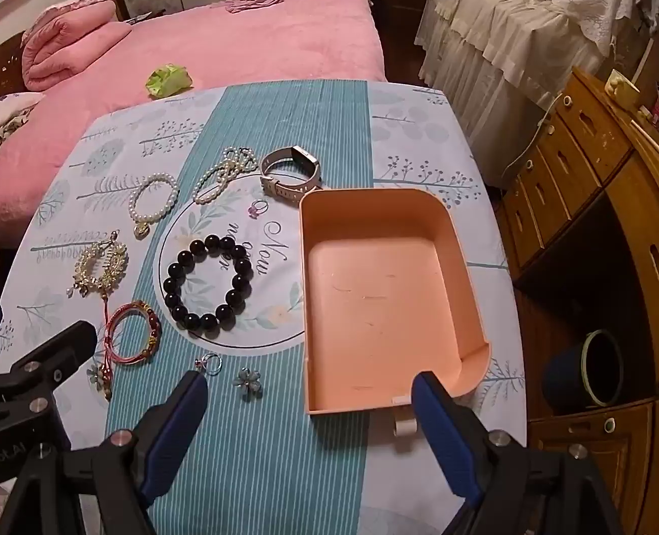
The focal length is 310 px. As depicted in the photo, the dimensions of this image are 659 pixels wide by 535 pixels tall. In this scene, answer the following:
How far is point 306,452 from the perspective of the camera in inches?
7.94

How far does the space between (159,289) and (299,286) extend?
0.448 feet

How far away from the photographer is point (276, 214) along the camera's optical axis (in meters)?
0.31

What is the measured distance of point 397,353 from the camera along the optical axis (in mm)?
239

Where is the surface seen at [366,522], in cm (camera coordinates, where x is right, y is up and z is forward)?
(3.2, -19.2, 17.3)

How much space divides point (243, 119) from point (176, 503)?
1.501 feet

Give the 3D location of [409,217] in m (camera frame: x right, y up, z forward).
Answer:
(0.076, 0.048, 0.285)

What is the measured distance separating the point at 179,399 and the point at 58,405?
271mm

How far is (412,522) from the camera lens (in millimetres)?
172

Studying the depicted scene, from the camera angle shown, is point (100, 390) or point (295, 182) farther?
point (295, 182)

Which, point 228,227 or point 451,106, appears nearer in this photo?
point 228,227

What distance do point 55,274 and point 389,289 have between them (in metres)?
0.40

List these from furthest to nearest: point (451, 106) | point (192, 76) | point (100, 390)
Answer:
point (451, 106), point (192, 76), point (100, 390)

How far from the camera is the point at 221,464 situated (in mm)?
193

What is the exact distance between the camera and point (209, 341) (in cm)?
24.2

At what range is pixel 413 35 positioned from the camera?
2.13 m

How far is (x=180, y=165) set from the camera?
1.138 ft

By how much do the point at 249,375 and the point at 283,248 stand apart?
12.1 centimetres

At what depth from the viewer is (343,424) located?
21.3cm

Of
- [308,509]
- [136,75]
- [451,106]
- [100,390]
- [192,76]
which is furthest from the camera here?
[451,106]

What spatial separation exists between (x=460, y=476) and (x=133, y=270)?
12.77 inches

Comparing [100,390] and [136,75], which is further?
[136,75]

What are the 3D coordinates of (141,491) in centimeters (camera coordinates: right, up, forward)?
(-4.7, -5.6, 5.1)
